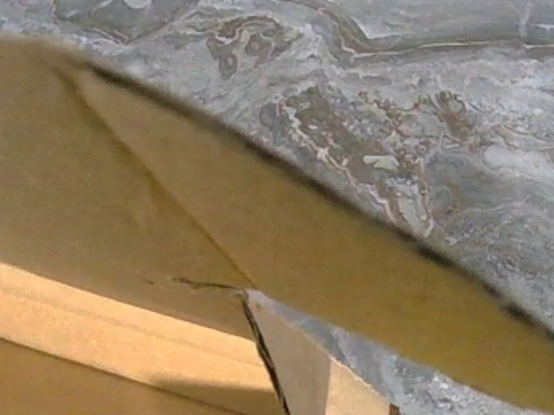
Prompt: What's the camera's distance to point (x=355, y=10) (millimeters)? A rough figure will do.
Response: 352 mm.

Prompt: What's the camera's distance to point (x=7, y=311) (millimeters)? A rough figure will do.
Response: 254 mm.

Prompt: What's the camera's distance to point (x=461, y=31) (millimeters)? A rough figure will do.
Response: 325 mm.

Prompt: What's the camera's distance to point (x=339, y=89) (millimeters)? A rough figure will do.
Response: 322 mm.

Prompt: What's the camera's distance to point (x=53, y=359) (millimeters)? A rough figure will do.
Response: 261 mm.

